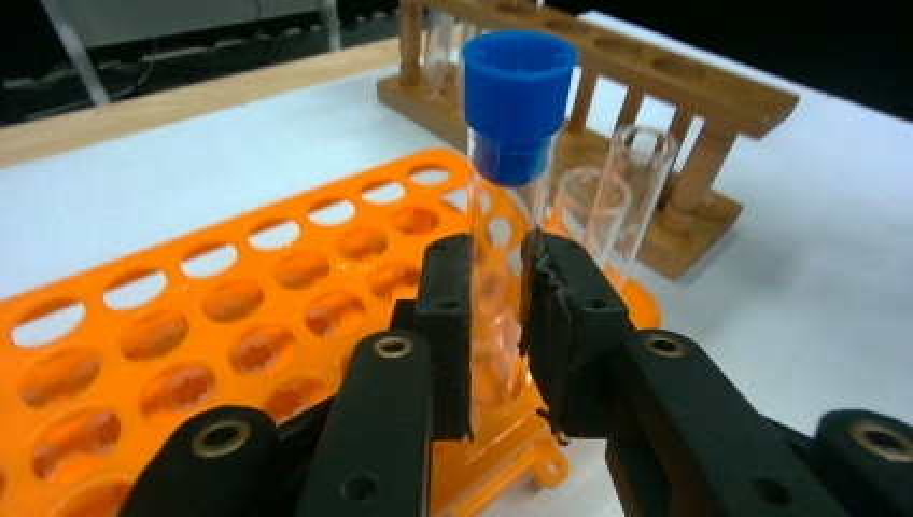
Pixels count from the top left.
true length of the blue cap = 0.019 m
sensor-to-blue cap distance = 0.058 m
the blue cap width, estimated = 0.012 m
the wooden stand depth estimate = 0.176 m
